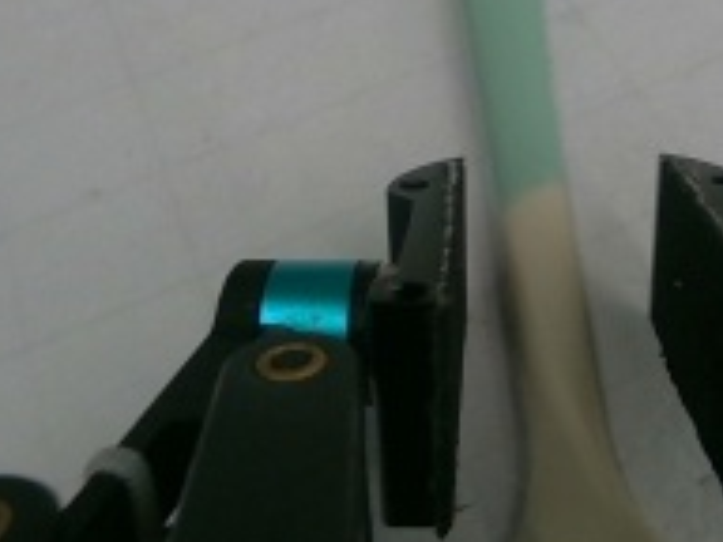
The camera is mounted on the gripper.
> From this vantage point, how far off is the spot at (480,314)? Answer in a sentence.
From the viewpoint of this photo, the spot at (480,314) is 4.3 inches away.
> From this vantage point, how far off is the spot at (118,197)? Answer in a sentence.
From the viewpoint of this photo, the spot at (118,197) is 4.9 inches away.
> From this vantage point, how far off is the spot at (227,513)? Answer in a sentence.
From the viewpoint of this photo, the spot at (227,513) is 2.1 inches away.
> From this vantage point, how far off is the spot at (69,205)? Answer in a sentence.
From the viewpoint of this photo, the spot at (69,205) is 5.0 inches away.
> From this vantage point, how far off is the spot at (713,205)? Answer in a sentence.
From the viewpoint of this photo, the spot at (713,205) is 3.0 inches away.
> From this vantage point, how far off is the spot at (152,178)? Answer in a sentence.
From the viewpoint of this photo, the spot at (152,178) is 5.0 inches away.
